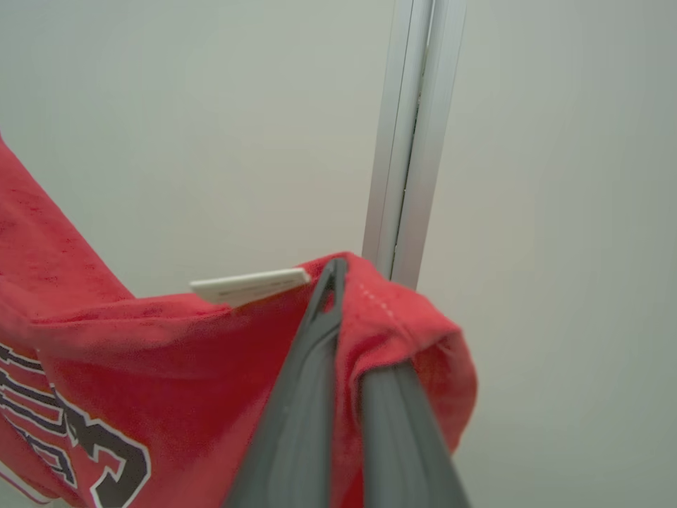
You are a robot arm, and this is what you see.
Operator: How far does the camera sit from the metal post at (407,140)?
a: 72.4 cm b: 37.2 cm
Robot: b
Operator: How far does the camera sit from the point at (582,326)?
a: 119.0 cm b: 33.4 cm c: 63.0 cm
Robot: b
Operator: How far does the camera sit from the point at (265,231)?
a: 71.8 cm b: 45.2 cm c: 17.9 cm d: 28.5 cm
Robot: b
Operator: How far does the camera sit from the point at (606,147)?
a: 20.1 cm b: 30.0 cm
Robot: b
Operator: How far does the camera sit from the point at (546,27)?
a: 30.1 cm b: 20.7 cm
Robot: a
